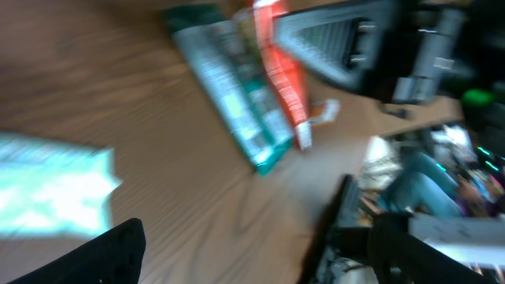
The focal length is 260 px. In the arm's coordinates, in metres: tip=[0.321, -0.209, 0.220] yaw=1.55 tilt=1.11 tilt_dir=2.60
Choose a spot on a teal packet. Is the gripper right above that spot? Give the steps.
Teal packet: at (193, 20)
Where the gripper would land: (84, 247)
Gap right in the image ≈ 0.062 m
Gap up in the image ≈ 0.337 m
Image right, in the arm's axes = (cos(yaw), sin(yaw)) = (cos(1.55), sin(1.55)) = (0.021, 1.000)
Image up, in the arm's axes = (-sin(yaw), cos(yaw)) = (-1.000, 0.021)
Move = gap right × image right + gap up × image up = 0.062 × (0.021, 1.000) + 0.337 × (-1.000, 0.021) = (-0.336, 0.069) m
Target = tip + move = (0.321, -0.209) + (-0.336, 0.069) = (-0.015, -0.140) m
Length of the move = √((-0.336)² + 0.069²) = 0.343 m
Lined up (within 0.02 m)? 0.343 ≥ 0.02, so no
